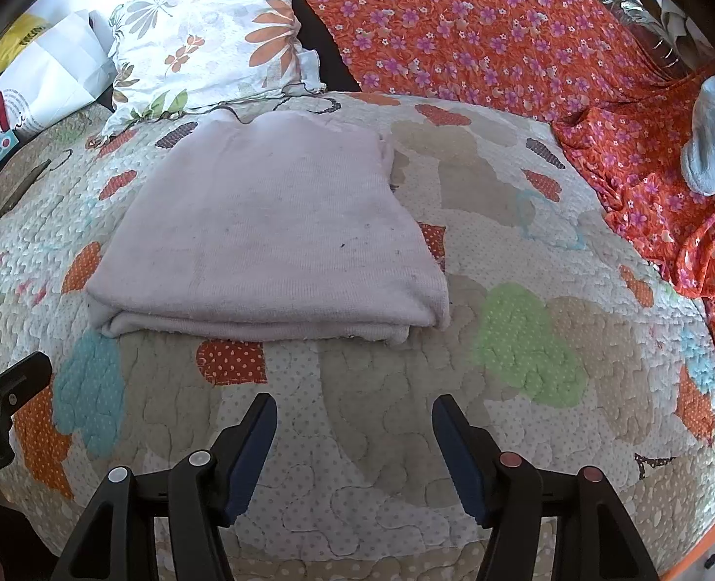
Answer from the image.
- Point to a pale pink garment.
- (x=271, y=242)
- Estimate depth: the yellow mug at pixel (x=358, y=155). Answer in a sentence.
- I don't see a yellow mug.
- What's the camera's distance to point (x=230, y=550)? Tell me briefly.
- Depth: 3.4 inches.
